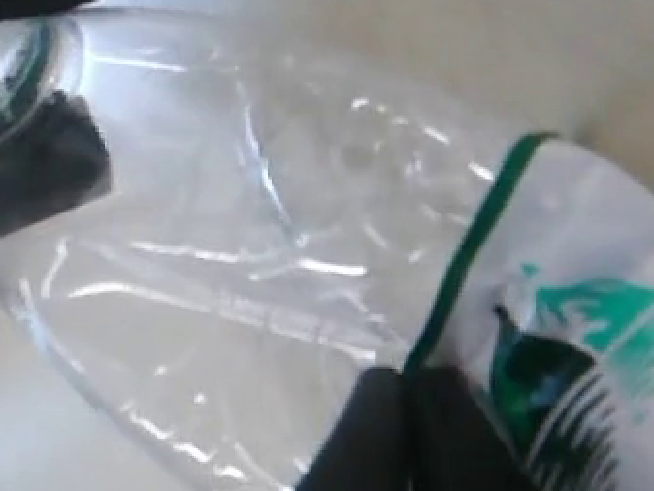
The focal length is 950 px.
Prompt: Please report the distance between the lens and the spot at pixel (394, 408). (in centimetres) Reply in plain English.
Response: Looks like 10 cm.

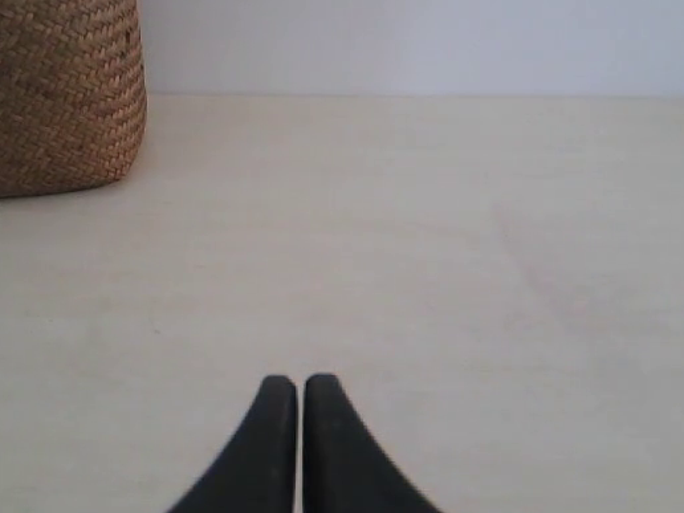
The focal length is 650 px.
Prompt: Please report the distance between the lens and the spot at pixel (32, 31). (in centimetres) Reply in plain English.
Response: Looks like 41 cm.

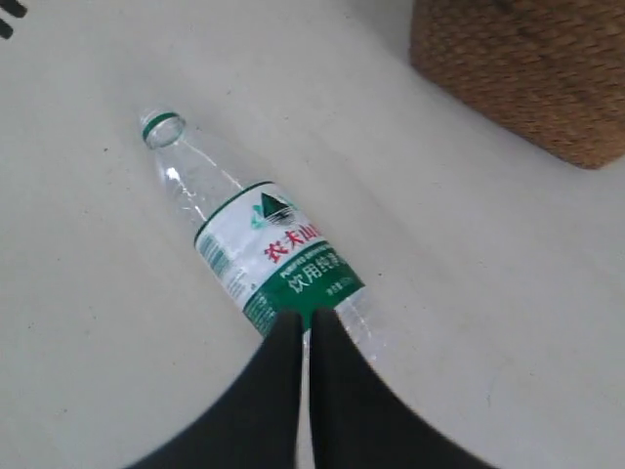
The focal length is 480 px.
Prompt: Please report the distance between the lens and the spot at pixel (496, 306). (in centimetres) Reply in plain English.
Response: Looks like 32 cm.

